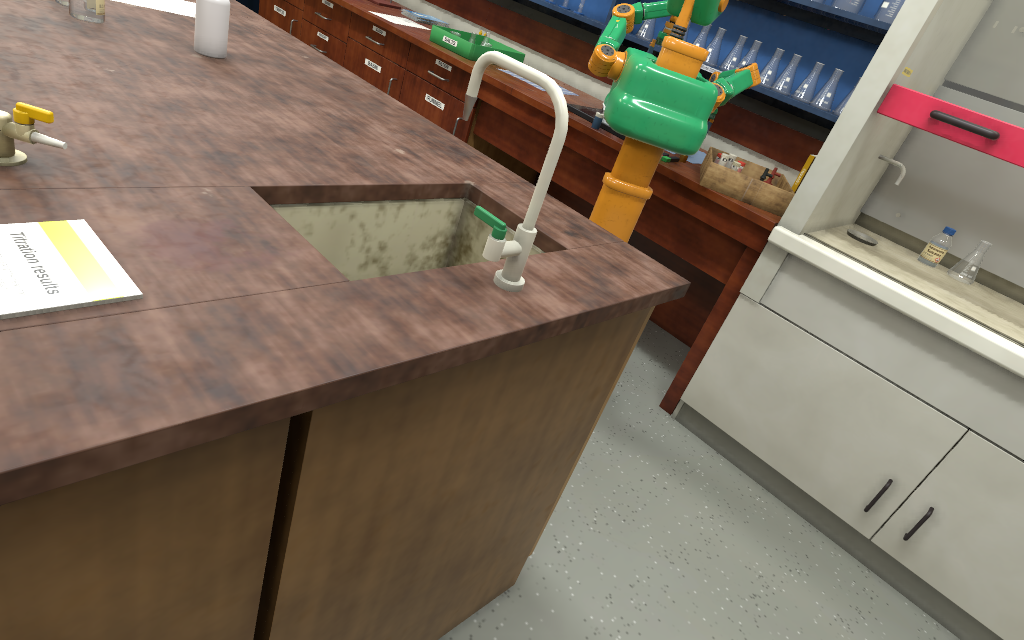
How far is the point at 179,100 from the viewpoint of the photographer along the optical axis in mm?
1084

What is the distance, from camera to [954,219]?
2129mm

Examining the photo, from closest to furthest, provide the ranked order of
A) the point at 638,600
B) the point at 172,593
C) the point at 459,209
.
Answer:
the point at 172,593, the point at 459,209, the point at 638,600

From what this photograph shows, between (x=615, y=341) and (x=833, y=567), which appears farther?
(x=833, y=567)

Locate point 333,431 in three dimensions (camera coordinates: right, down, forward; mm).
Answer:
(-197, 123, 670)

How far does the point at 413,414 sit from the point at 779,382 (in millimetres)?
1654

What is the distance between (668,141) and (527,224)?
1.07m

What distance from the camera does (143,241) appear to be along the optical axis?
0.68 m

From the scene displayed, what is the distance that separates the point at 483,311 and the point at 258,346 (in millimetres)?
287

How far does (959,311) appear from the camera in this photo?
1719mm

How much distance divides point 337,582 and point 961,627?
196.0 cm

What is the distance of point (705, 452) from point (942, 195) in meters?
1.24

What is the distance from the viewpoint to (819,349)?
1949 millimetres

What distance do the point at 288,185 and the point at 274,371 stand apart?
45.5 cm

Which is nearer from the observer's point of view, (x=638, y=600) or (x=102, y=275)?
(x=102, y=275)

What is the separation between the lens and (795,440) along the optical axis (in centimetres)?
205.1

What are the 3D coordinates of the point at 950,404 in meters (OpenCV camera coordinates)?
(1.254, 0.242, 1.734)

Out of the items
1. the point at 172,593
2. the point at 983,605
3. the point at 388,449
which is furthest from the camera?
the point at 983,605

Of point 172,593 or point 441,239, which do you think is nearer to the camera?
point 172,593

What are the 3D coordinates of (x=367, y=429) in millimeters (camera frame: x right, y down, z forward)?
(-170, 129, 713)

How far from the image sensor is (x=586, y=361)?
105.1cm

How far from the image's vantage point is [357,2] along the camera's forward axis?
133.64 inches

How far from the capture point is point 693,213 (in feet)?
7.11
